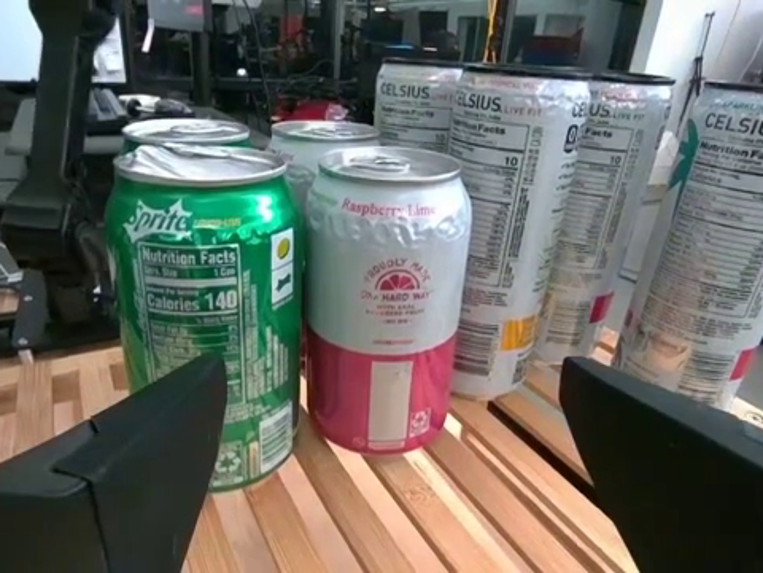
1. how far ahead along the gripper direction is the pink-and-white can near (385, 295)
76 millimeters
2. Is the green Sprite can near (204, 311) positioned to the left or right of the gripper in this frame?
left
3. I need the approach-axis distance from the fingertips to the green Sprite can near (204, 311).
51 millimeters
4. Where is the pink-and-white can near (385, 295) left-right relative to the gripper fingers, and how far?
1 millimeter left
